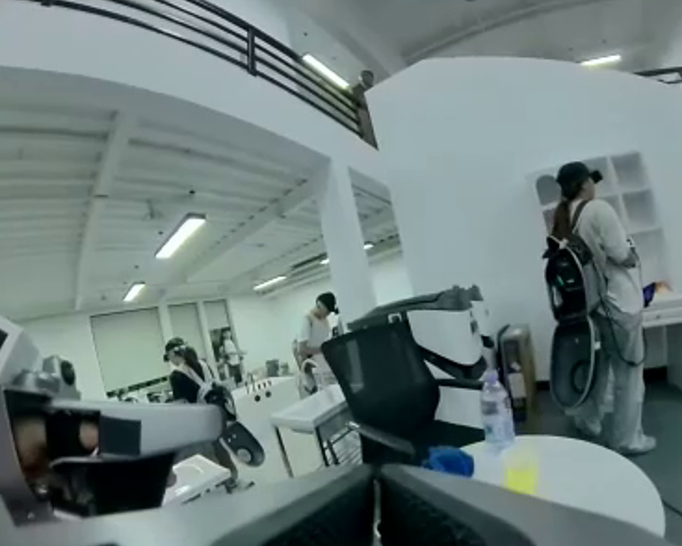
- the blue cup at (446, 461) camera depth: 0.47 metres
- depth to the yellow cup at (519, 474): 0.33 metres
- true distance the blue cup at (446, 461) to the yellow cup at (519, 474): 0.17 metres
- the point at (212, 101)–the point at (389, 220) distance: 3.24 metres
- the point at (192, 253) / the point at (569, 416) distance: 5.02 metres
